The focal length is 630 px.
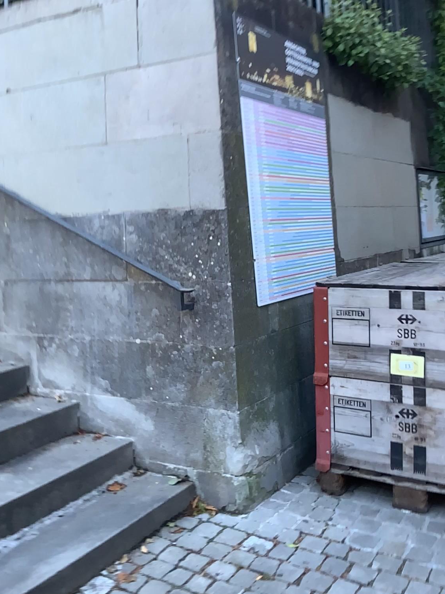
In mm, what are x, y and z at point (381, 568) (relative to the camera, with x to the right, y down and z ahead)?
(561, 954, 2247)

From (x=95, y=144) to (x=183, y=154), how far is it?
19.6 inches

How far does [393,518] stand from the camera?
259 cm

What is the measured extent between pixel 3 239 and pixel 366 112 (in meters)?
2.38

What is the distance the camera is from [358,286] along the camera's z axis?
271cm

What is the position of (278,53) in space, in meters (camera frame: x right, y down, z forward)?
(0.27, -1.17, 3.00)

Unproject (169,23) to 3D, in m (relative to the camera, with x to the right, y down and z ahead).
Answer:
(-0.23, -1.17, 2.68)

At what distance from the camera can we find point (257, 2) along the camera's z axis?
287 centimetres

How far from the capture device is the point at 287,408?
2.92 metres

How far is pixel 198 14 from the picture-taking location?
2.61m

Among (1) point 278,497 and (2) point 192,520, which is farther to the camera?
(1) point 278,497

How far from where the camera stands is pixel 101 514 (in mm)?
2479

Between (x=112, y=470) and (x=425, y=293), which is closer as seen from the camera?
(x=425, y=293)

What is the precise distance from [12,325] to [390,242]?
2567 mm

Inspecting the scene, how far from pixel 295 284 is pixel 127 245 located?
821 mm

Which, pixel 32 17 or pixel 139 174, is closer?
pixel 139 174

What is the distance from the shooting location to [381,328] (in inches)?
103

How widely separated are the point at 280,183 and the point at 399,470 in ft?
4.56

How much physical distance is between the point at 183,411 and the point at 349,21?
2.34 meters

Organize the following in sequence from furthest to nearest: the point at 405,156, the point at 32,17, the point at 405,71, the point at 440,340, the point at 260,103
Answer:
the point at 405,156, the point at 405,71, the point at 32,17, the point at 260,103, the point at 440,340

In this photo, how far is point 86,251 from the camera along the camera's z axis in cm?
299

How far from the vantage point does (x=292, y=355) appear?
2925mm

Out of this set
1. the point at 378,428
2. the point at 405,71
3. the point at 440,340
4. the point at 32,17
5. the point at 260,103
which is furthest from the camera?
the point at 405,71
